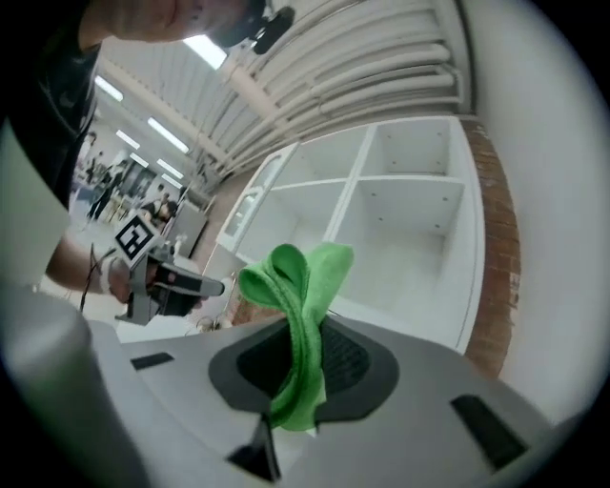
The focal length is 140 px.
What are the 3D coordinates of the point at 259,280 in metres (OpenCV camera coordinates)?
(-0.036, 0.030, 0.106)

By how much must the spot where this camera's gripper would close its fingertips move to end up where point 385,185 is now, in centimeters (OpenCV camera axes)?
(20.7, -19.8, 22.0)

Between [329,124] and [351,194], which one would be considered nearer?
[351,194]

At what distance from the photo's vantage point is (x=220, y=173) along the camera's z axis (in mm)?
2979

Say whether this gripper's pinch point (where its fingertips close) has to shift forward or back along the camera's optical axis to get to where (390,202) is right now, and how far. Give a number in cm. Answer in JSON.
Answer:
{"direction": "forward", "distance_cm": 26.8}

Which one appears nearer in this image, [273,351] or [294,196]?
[273,351]

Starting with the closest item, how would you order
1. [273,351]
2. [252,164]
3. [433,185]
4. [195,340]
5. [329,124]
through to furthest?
[195,340], [273,351], [433,185], [329,124], [252,164]

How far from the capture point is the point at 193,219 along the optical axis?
7.616 ft

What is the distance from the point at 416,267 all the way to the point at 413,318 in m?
0.16

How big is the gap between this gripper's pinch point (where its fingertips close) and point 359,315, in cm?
17.2

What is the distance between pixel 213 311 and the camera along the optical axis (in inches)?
29.79

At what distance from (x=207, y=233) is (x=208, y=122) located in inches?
87.43

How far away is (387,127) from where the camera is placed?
1.336 ft

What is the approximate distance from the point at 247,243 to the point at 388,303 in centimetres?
58.7

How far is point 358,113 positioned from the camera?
2.909 ft

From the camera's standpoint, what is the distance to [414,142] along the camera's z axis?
40.2 centimetres

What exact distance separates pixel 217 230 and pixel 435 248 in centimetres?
236.0

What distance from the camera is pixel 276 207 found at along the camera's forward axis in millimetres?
684

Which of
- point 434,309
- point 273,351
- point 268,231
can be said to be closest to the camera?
point 273,351

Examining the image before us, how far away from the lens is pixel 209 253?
180.0 cm

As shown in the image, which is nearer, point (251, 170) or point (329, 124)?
point (329, 124)

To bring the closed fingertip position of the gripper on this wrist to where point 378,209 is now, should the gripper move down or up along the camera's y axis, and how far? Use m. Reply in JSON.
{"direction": "up", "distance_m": 0.158}

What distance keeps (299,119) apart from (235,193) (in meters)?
1.59

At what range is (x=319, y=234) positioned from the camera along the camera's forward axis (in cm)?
67.4

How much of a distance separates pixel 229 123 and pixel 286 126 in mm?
1617

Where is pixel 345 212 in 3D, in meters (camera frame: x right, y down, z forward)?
(0.093, -0.073, 0.338)

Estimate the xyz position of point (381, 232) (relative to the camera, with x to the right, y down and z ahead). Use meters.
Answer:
(0.279, -0.038, 0.502)
